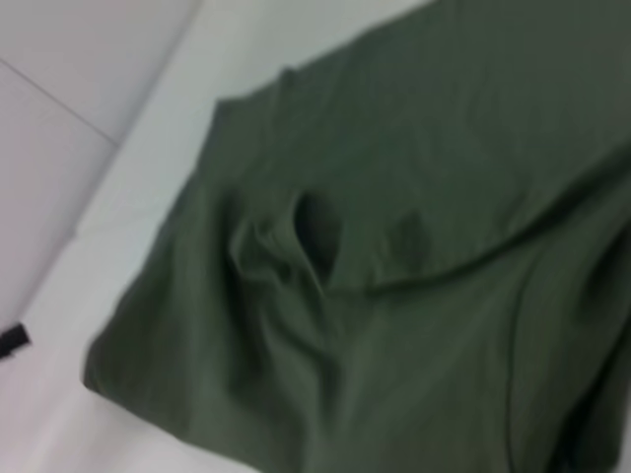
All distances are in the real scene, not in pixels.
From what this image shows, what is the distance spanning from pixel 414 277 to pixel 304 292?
0.097 metres

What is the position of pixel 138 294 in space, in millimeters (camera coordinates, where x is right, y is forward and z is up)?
(-187, 615, -55)

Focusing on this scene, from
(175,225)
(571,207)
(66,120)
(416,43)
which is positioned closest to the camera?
(571,207)

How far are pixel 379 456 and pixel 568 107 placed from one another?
0.741 feet

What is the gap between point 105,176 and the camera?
3.231 feet

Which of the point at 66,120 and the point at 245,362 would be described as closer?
the point at 245,362

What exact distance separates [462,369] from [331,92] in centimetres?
34.8

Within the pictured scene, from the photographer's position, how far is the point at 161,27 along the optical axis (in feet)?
3.608

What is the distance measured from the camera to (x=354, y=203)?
445 mm

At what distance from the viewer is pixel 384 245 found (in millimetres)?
395

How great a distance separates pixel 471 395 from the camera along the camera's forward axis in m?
0.285

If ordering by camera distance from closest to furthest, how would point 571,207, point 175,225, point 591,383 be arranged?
1. point 591,383
2. point 571,207
3. point 175,225

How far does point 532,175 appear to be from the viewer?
343mm

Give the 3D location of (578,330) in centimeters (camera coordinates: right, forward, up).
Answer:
(11.4, 26.8, -4.0)

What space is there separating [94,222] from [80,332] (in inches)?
9.87

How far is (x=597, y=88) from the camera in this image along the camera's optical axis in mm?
347

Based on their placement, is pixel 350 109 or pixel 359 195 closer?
pixel 359 195

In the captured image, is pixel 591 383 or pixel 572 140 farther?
pixel 572 140

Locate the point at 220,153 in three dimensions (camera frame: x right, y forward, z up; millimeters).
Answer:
(-114, 677, 98)

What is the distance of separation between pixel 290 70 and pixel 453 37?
234mm

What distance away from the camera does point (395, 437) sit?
11.92 inches

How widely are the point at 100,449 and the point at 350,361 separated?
27.1 cm

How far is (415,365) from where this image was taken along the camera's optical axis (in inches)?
12.73
